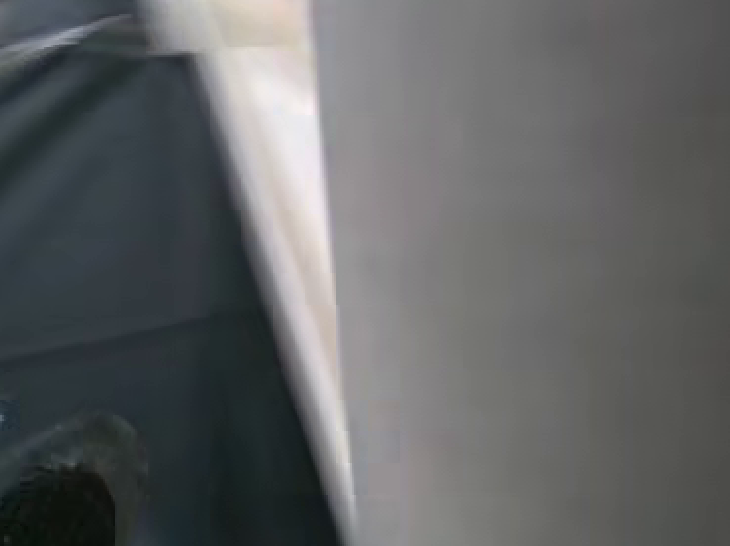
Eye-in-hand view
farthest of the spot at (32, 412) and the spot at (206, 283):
The spot at (206, 283).
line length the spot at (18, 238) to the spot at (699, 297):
326 millimeters.
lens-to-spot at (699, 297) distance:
40 millimeters.
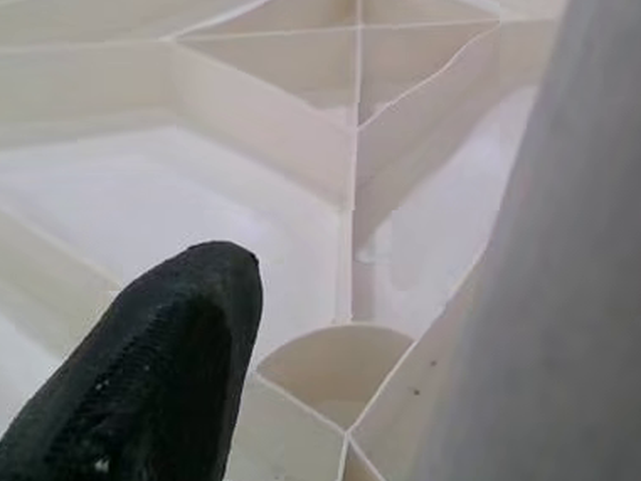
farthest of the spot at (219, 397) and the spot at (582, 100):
The spot at (219, 397).
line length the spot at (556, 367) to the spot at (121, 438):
41 millimeters.
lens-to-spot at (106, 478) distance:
66 millimeters.
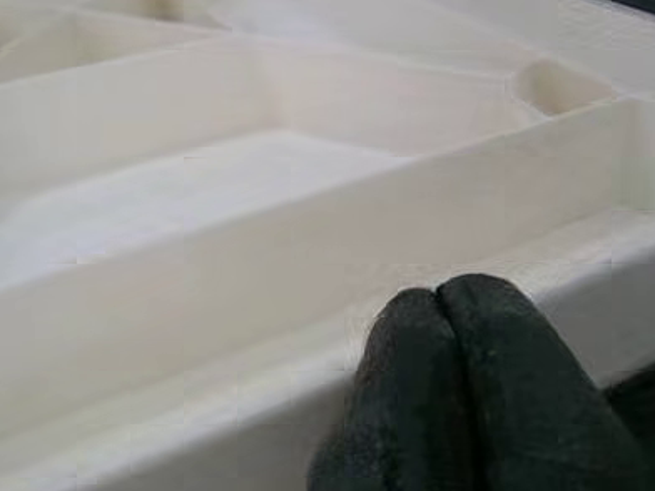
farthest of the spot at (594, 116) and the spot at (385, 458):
The spot at (594, 116).
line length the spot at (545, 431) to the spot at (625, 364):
69 millimeters.
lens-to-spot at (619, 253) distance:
108 millimeters.
